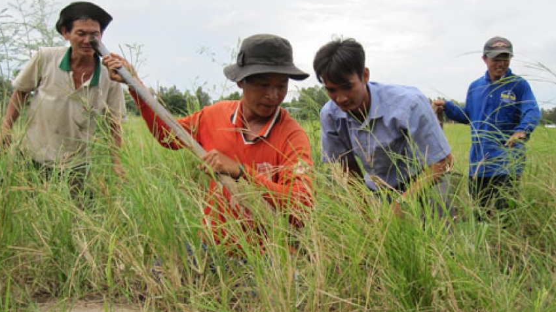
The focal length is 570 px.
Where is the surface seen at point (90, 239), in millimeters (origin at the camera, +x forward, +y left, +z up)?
(2340, 763, -341)

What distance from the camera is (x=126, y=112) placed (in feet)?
10.8

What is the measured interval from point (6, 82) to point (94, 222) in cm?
154

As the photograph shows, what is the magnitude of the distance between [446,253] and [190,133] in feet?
4.73

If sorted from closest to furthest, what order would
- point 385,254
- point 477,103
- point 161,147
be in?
1. point 385,254
2. point 161,147
3. point 477,103

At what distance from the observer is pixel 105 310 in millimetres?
1732

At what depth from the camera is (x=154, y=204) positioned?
2078mm

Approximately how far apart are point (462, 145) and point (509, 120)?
728mm

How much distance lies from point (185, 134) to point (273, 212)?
0.49m

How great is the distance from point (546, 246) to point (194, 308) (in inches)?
59.6

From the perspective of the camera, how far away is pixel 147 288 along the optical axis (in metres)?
2.26

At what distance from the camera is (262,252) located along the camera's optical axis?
6.84 feet

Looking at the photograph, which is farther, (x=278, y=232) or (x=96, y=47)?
(x=96, y=47)

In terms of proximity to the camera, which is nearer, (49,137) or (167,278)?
(167,278)

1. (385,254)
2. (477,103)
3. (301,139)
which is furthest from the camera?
(477,103)

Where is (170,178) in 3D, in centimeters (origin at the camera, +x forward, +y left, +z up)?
(231, 43, -9)

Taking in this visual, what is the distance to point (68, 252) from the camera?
2289 mm

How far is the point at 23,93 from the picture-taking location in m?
3.63

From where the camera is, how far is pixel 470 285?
5.73ft

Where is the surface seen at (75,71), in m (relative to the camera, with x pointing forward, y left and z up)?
(3.61, 1.27, 0.53)

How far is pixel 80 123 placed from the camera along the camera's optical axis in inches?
143

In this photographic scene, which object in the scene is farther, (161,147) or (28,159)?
(161,147)

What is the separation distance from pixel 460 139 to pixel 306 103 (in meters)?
1.61
